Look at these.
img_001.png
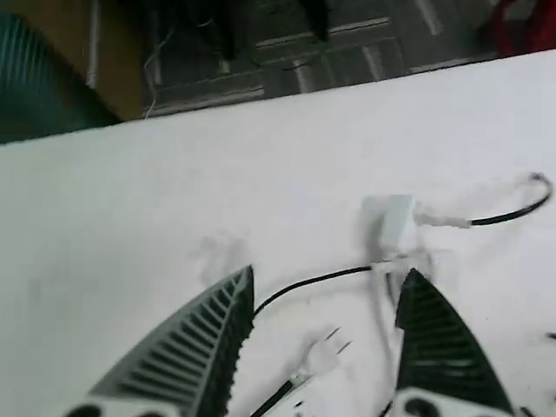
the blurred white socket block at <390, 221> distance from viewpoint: 0.32 m.
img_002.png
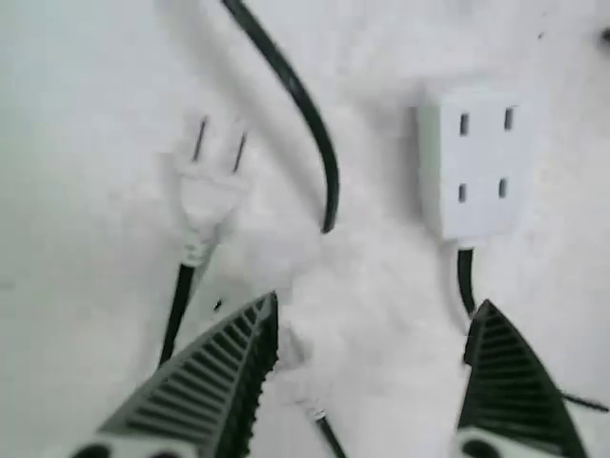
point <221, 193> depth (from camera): 0.14 m.
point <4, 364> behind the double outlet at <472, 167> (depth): 0.05 m.
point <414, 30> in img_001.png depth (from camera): 1.34 m.
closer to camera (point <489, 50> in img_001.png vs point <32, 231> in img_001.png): Point <32, 231> in img_001.png.
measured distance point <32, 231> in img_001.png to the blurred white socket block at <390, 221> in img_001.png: 0.32 m.
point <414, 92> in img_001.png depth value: 0.38 m.
